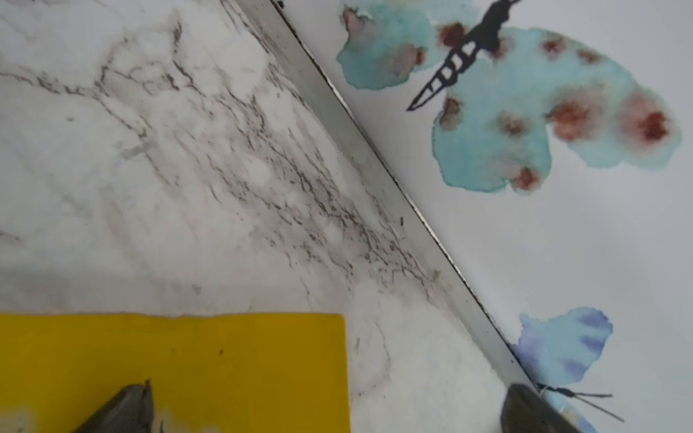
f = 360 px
Is the spot at (92, 189) less than 0.047 m out from the lens? Reply YES or NO. NO
What distance separates the spot at (285, 10) from the camera? 0.155 m
Is the spot at (145, 349) further away from the camera than the spot at (484, 141)? Reply YES or NO. NO
